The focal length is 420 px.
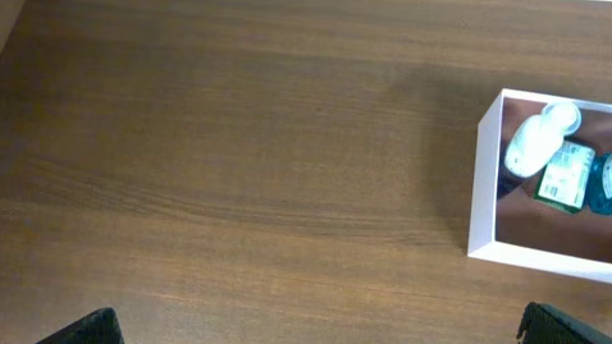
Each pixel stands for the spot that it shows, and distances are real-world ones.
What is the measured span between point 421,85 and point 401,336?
1.146 ft

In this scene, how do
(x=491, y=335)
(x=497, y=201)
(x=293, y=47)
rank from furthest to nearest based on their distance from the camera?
1. (x=293, y=47)
2. (x=497, y=201)
3. (x=491, y=335)

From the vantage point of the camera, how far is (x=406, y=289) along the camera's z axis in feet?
1.641

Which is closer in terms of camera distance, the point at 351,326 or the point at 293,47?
the point at 351,326

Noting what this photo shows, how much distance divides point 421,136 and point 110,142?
44.3 centimetres

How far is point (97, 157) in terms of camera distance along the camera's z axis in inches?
23.84

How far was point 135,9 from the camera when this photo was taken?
27.58 inches

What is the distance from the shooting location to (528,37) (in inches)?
24.26

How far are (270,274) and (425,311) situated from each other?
7.69 inches

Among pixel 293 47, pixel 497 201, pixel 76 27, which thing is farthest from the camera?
pixel 76 27

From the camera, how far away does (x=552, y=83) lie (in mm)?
584

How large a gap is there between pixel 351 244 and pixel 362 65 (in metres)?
0.271

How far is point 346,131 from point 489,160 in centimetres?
19.6

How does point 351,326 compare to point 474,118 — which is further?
point 474,118

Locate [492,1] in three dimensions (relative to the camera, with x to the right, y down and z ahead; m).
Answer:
(0.295, -0.270, 0.646)

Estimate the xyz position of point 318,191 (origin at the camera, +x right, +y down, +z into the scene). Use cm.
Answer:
(1.7, 2.6, 55.7)

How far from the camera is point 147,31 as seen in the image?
68.2 centimetres

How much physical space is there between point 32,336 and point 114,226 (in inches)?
6.30

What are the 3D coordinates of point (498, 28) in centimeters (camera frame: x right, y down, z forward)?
(29.7, -22.1, 62.7)

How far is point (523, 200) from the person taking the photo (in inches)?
20.74

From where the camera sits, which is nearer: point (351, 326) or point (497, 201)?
point (351, 326)

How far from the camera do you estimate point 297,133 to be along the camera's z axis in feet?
1.941

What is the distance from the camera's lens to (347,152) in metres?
0.574
